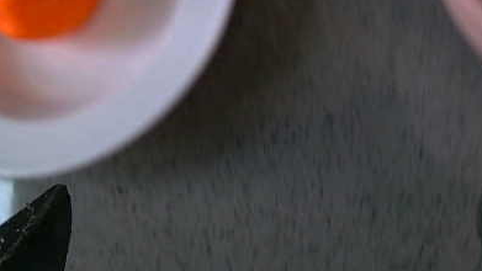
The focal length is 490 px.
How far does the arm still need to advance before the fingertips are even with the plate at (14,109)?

15.4 cm

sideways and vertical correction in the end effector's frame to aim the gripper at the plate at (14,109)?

left by 13.1 cm; down by 7.5 cm

